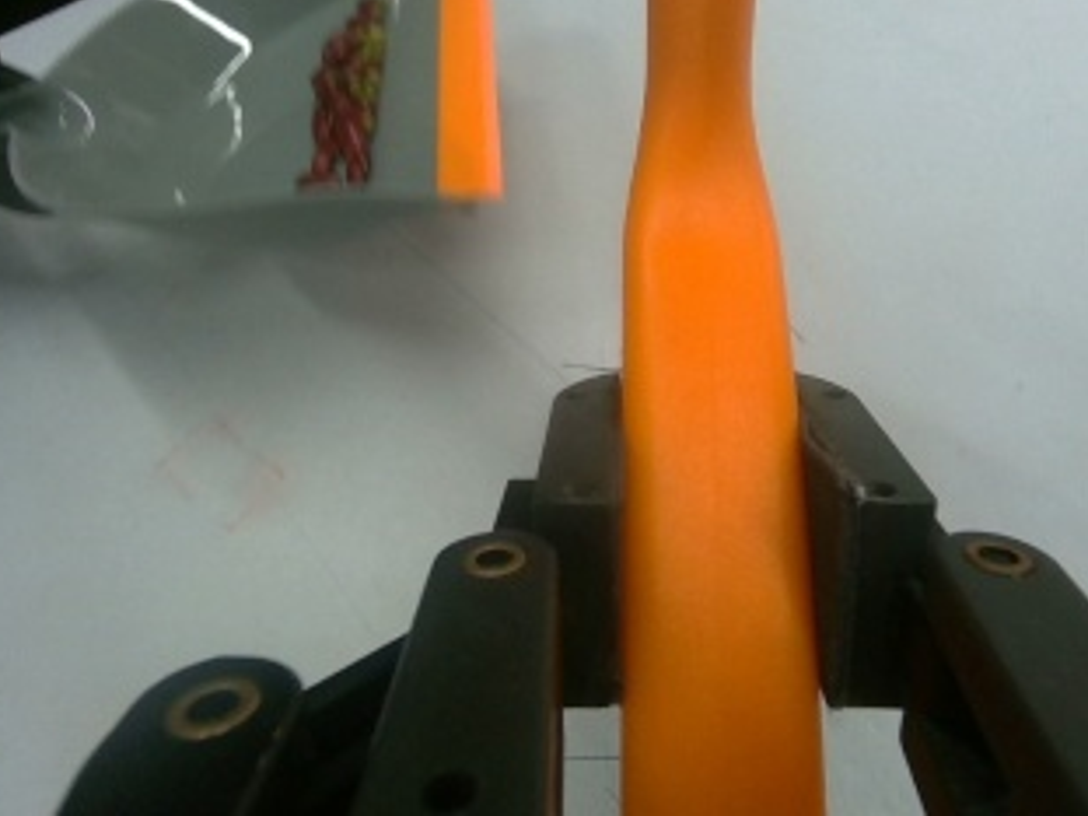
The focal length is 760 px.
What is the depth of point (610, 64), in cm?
33.9
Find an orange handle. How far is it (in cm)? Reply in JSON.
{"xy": [722, 754], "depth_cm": 7.7}
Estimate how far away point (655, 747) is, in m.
0.078
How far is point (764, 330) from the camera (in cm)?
9.5
